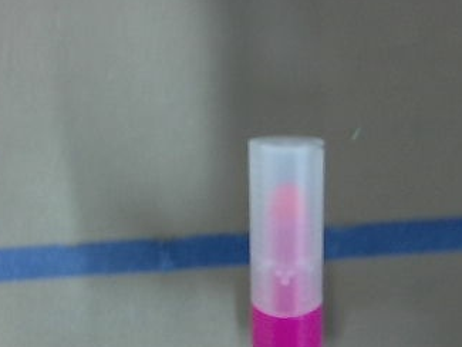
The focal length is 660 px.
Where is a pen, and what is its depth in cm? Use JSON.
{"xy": [285, 165], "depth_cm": 13.7}
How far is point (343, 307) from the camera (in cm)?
19.4
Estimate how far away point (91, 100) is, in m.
0.186
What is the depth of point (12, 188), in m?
0.191
